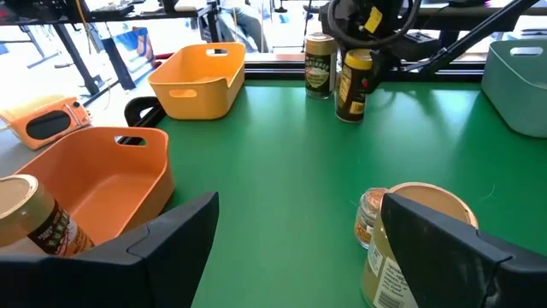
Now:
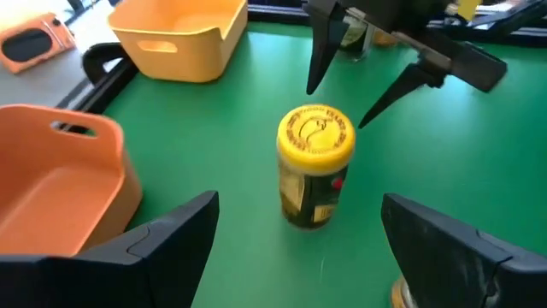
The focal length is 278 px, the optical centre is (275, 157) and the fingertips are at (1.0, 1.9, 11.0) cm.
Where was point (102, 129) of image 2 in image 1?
[153, 137]
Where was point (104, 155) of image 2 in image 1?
[151, 160]
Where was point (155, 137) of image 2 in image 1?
[181, 155]
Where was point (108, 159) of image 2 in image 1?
[153, 162]
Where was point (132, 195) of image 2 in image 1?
[168, 187]
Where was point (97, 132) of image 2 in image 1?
[148, 140]
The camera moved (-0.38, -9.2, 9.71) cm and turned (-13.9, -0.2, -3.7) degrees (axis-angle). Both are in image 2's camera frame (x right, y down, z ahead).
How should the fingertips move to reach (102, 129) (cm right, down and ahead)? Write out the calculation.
Same point in image 1: (153, 137)
Lens distortion: small
Without the rotation = (153, 137) rotated by (13.9, 0.2, 3.7) degrees = (152, 58)
Parallax in y = 58 - 129 = -71 px
Pixels from centre = 58 - 157 = -99 px
Depth = (focal length × move down - pixels from centre × move ahead) / parallax = (278 × (-9.2) - (-99) × 9.71) / (-71) = (-2557.6 - (-961.29)) / (-71) = -1596.31 / (-71) = 22.5 cm
Right of the camera ≈ -14.2 cm
Down from the camera ≈ -2.3 cm
Offset = (right, down, depth) - fingertips = (-14.2, -2.3, 22.5) - (1.0, 1.9, 11.0) = (-15.2, -4.2, 11.5) cm
Between the fingers? no
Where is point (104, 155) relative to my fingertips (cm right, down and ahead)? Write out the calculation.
Same point in image 1: (151, 160)
Lens distortion: small
Without the rotation = (151, 160) rotated by (13.9, 0.2, 3.7) degrees = (151, 83)
Parallax in y = 83 - 155 = -72 px
Pixels from centre = 83 - 157 = -74 px
Depth = (focal length × move down - pixels from centre × move ahead) / parallax = (278 × (-9.2) - (-74) × 9.71) / (-72) = (-2557.6 - (-718.54)) / (-72) = -1839.06 / (-72) = 25.5 cm
Right of the camera ≈ -15.9 cm
Down from the camera ≈ -0.2 cm
Offset = (right, down, depth) - fingertips = (-15.9, -0.2, 25.5) - (1.0, 1.9, 11.0) = (-16.9, -2.1, 14.5) cm
Between the fingers? no
